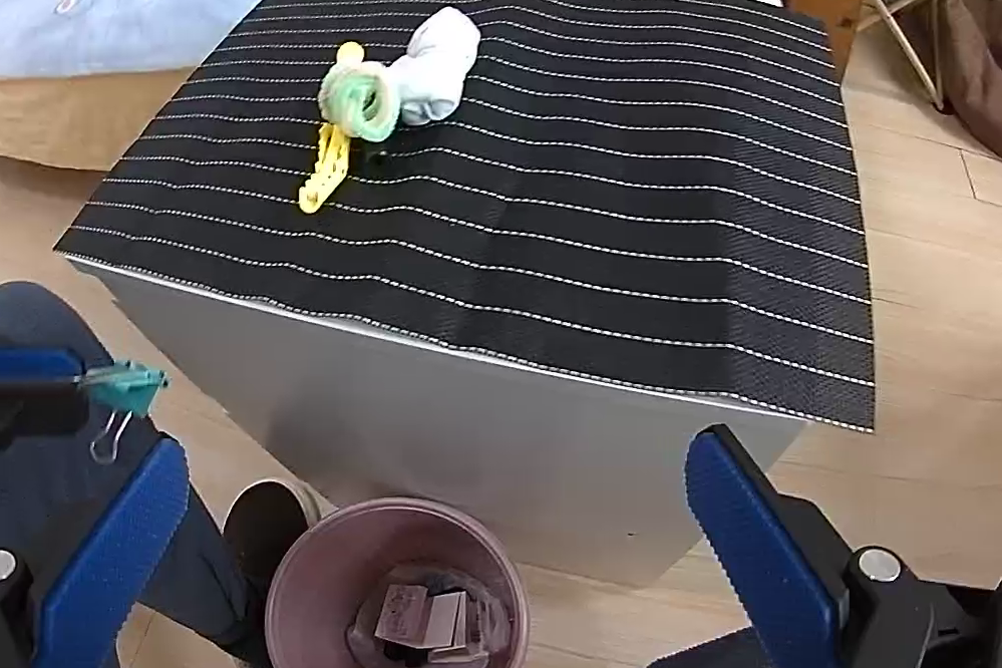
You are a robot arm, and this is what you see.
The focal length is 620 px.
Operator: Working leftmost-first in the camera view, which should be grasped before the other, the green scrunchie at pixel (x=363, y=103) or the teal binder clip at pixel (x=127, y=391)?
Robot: The teal binder clip
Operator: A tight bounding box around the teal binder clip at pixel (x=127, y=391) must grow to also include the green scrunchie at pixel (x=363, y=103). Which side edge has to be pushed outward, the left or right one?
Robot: Right
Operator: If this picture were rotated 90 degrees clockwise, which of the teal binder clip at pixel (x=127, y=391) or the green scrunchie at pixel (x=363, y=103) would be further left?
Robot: The teal binder clip
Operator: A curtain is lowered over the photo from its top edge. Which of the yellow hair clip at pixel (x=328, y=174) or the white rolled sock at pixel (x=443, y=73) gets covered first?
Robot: The white rolled sock
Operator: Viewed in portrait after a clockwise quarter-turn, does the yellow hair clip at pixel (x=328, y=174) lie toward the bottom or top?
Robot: Top
